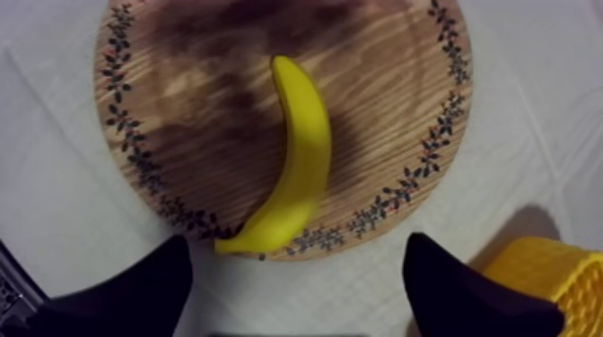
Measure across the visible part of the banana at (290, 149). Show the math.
Physical span ≈ 12.4 cm
Opposite edges: (258, 252), (312, 81)
Span in pixels = √((312 - 258)² + (252 - 81)²) = 179 px
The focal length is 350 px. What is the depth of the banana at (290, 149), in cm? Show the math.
Distance = focal length · physical span / span in pixels = 350 · 12.4 / 179 = 24.2 cm
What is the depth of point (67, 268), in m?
0.245
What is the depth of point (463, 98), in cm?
26.7
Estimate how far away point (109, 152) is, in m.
0.237
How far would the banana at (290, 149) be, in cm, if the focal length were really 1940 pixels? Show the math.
Distance = focal length · physical span / span in pixels = 1940 · 12.4 / 179 = 134.4 cm
